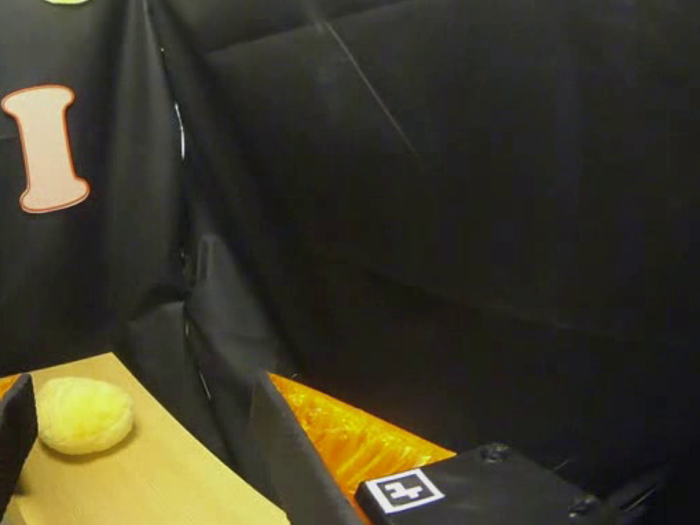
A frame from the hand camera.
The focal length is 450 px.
range to the yellow sponge-like ball at pixel (84, 414): 57.0 cm.
est. distance point (138, 271) to point (213, 242): 20.6 cm.
depth at point (77, 392): 59.0 cm.
depth reading for point (26, 26): 61.7 cm.
range to point (138, 271): 98.1 cm.
